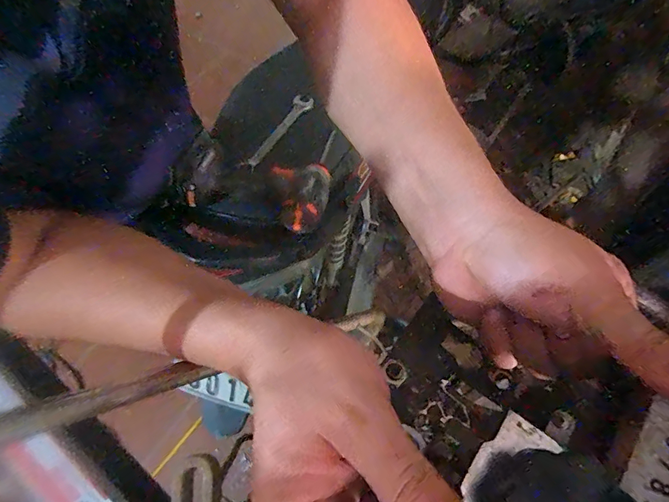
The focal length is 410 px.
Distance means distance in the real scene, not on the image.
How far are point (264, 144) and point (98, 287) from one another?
45.5 centimetres

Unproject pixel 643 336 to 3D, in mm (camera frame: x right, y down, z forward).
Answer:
(143, 39, 188)

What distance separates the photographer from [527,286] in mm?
209

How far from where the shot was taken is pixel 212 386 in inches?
30.36

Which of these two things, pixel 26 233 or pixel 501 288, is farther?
pixel 26 233

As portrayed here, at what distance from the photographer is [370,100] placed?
11.32 inches

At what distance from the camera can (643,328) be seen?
7.46 inches

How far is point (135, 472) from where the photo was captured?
457 mm

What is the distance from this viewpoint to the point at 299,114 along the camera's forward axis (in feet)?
2.284

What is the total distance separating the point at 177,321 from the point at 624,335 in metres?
0.233

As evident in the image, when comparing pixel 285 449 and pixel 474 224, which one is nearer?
pixel 285 449

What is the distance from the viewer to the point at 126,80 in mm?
332

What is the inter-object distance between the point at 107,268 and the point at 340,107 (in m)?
0.220

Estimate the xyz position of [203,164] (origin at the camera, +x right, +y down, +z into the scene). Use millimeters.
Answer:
(-173, -115, 540)

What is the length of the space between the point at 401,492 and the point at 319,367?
5.9 centimetres

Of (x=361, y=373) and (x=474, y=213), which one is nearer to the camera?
(x=361, y=373)

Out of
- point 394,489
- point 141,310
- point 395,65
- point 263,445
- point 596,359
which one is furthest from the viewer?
point 141,310

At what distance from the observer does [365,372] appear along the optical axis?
0.617 ft

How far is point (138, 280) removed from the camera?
1.055 ft

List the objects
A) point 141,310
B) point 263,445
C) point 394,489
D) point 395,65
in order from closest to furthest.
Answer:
1. point 394,489
2. point 263,445
3. point 395,65
4. point 141,310

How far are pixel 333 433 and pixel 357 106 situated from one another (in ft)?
0.731

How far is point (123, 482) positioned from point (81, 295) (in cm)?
26.3

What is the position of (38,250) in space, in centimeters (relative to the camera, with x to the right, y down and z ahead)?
(-21.1, -0.1, 29.1)
